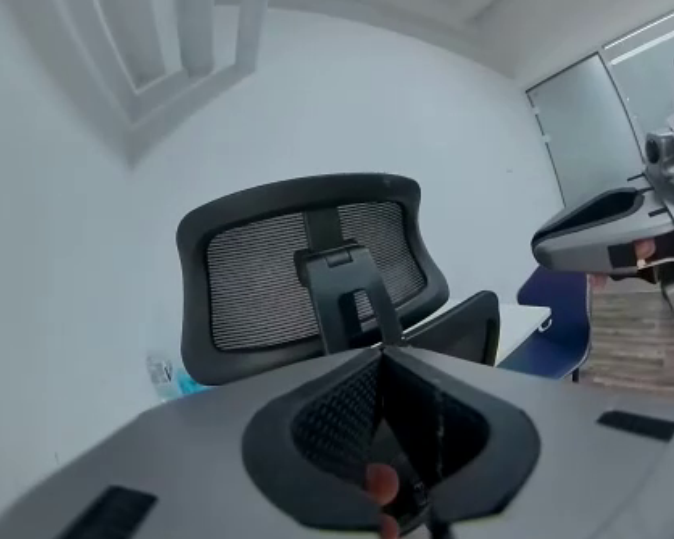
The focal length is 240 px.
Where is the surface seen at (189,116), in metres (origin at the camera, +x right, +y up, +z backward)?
(-0.614, 0.572, -0.791)

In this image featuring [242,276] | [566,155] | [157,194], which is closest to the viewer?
[242,276]

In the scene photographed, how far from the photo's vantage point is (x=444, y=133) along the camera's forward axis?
1.263 meters

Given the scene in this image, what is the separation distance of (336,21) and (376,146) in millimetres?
882

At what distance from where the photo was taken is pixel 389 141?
1.117m

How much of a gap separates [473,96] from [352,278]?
2.071 metres

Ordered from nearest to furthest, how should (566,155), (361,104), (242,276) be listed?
(242,276) → (361,104) → (566,155)

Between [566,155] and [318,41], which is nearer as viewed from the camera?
[318,41]

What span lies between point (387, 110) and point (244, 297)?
4.247 ft

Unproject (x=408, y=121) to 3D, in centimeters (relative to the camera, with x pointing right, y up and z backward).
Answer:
(39.4, 83.0, -116.4)

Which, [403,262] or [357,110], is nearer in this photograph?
[403,262]

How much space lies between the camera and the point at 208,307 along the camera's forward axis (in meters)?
0.247

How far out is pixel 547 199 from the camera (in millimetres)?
1736

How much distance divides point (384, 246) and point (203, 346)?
0.753 ft

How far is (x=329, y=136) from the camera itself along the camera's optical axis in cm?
100.5

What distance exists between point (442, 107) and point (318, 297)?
1.666m

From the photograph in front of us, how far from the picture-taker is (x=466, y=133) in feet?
4.399

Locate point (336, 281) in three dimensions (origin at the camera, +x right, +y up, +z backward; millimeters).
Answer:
(-1, -10, -209)

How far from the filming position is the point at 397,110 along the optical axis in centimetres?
113.9

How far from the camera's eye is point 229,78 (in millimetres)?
830

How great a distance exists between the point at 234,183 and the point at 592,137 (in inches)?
118.35

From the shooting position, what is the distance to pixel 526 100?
1.760 metres

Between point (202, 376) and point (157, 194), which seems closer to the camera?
point (202, 376)
